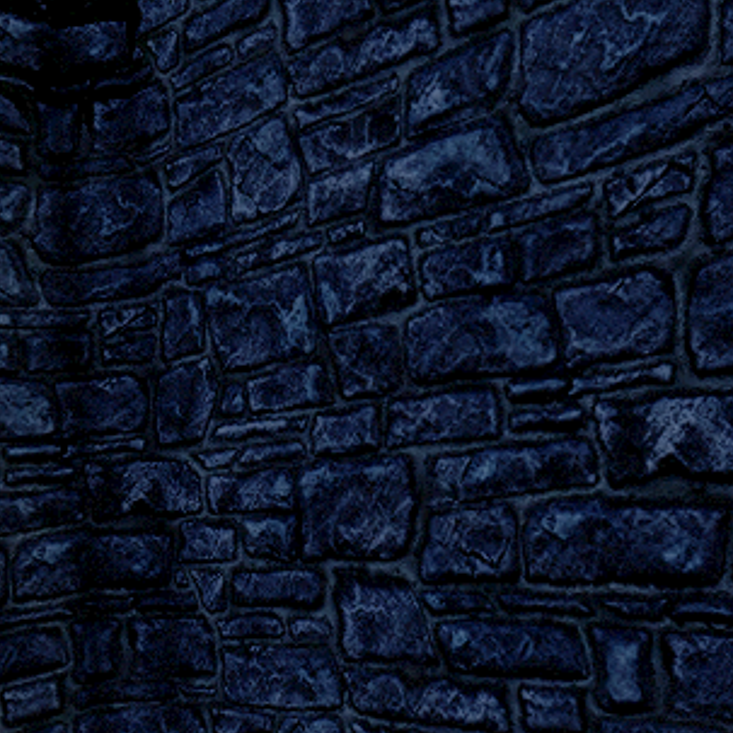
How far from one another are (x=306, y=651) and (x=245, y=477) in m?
1.10

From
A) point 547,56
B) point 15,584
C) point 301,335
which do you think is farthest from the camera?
point 15,584

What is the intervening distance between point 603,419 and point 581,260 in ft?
2.49

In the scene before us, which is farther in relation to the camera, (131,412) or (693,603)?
(131,412)

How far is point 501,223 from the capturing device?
3864 mm

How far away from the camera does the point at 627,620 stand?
11.0 ft

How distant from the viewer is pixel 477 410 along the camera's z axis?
12.7 feet

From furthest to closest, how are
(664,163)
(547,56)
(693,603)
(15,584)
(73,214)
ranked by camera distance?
(73,214) → (15,584) → (547,56) → (664,163) → (693,603)

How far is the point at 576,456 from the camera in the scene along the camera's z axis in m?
3.55

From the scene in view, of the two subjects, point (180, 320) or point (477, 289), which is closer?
point (477, 289)

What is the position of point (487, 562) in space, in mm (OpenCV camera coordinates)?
(623, 999, 3794)

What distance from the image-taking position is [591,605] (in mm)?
3460

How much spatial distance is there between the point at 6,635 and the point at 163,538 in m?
1.07

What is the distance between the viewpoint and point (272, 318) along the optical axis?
4.75 meters

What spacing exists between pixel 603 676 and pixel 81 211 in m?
4.47

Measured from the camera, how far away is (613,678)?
3.37 m

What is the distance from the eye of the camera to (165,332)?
209 inches

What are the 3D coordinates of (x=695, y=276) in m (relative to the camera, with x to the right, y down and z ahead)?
(1.45, -0.38, 3.28)

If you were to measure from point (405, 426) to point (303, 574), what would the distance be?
1118 mm

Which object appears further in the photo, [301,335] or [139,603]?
[139,603]

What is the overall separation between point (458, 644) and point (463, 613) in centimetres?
17

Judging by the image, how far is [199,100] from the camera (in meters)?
5.21

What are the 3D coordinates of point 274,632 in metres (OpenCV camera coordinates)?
(-0.53, 1.61, 4.60)
